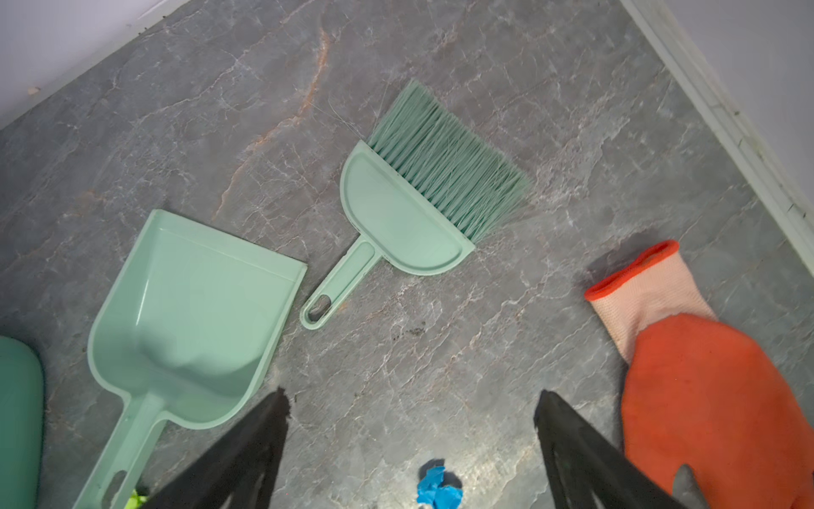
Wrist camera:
Aligning the claw with the single blue scrap at x=438, y=487 in the gripper frame takes 2 cm right and 15 cm down.
Comparing the mint dustpan at x=194, y=317 with the mint brush at x=405, y=221, the fingertips are nearer to the mint brush.
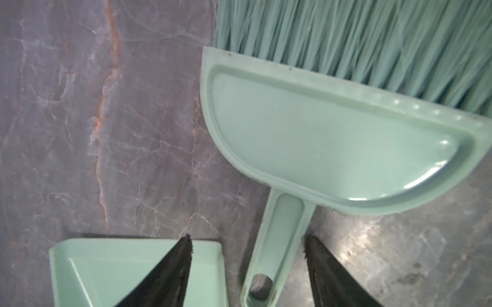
Aligning the claw with the smooth mint plastic brush at x=332, y=148 in the gripper frame takes 4 cm right and 5 cm up.
